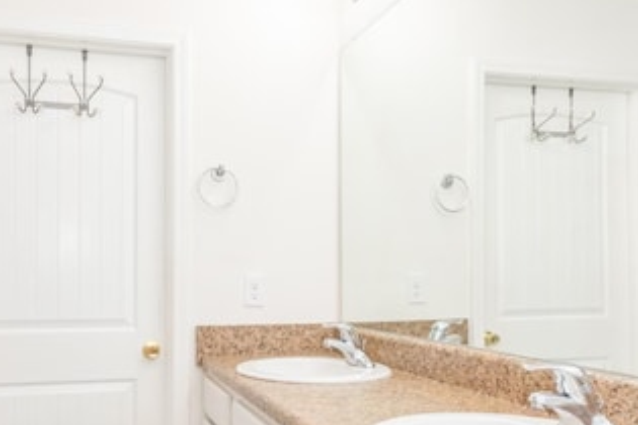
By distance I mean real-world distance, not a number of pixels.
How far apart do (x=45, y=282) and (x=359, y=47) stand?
1.36m

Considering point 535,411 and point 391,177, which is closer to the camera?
point 535,411

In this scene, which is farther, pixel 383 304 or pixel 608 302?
pixel 383 304

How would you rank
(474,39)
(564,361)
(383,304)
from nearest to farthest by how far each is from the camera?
(564,361), (474,39), (383,304)

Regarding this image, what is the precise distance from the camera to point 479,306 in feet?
5.41

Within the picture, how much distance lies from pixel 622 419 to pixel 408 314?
84 centimetres

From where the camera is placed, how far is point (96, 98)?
7.05 ft

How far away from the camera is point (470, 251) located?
1.70 m

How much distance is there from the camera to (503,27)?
5.41 feet

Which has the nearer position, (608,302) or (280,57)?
(608,302)

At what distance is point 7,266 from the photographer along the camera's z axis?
6.43ft

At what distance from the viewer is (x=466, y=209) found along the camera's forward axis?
5.63ft

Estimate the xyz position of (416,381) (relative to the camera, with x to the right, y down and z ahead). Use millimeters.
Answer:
(264, 475, 1719)

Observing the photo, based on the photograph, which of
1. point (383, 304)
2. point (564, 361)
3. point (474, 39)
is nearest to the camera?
point (564, 361)

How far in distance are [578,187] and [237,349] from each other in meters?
1.22

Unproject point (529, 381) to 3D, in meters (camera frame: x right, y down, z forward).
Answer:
(0.46, 0.38, 1.40)

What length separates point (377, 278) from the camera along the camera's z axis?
2121mm

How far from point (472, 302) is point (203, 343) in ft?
3.05

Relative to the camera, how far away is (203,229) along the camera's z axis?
215 cm

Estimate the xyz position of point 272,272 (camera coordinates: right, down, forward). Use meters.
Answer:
(-0.18, 0.22, 2.24)

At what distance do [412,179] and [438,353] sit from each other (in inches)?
21.9

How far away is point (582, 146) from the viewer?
1.40 m

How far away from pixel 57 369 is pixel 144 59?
1141 mm
